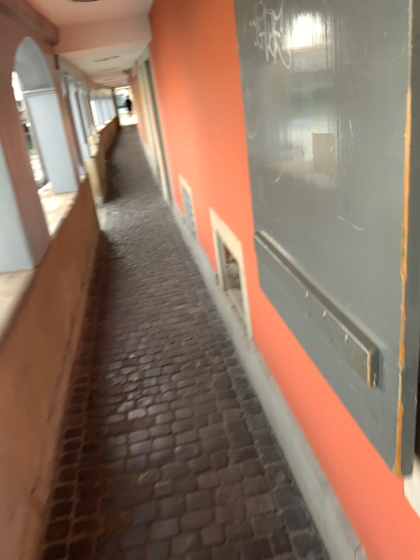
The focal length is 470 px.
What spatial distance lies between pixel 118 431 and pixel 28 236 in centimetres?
116

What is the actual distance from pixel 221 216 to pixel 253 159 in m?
1.21

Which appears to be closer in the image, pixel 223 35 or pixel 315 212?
pixel 315 212

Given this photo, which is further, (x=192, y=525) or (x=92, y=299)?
(x=92, y=299)

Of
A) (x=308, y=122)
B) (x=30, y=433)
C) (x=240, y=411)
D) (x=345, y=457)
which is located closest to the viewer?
(x=308, y=122)

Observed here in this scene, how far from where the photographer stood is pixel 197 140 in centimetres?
302

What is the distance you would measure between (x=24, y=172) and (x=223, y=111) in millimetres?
1161

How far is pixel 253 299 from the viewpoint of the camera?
7.23 feet

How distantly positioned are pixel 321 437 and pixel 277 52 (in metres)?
1.16

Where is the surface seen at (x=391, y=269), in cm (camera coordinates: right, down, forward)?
(28, -1, 71)

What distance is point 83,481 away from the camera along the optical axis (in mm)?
2016

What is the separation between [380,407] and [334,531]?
913 millimetres

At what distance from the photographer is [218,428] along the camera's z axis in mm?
2201

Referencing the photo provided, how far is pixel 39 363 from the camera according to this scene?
82.9 inches

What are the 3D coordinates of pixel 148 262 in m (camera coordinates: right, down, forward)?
(-0.58, -0.11, 4.53)

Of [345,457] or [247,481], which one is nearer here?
[345,457]

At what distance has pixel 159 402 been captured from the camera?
8.03 feet

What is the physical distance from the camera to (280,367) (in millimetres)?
1936

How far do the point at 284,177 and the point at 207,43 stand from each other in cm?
135

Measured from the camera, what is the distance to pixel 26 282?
231 cm

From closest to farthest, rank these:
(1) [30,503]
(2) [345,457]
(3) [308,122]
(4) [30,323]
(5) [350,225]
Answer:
(5) [350,225] < (3) [308,122] < (2) [345,457] < (1) [30,503] < (4) [30,323]

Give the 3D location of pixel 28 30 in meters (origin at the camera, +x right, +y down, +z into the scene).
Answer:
(-1.19, -1.60, 3.10)

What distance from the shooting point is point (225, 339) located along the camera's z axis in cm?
296
